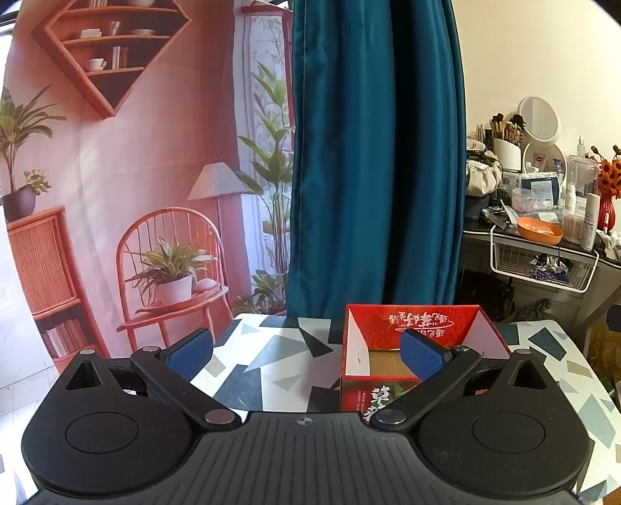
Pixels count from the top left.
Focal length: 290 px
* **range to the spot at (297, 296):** 78.1 cm.
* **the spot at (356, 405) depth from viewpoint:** 41.2 cm.
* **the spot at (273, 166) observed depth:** 114.7 cm.
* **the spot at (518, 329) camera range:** 64.4 cm.
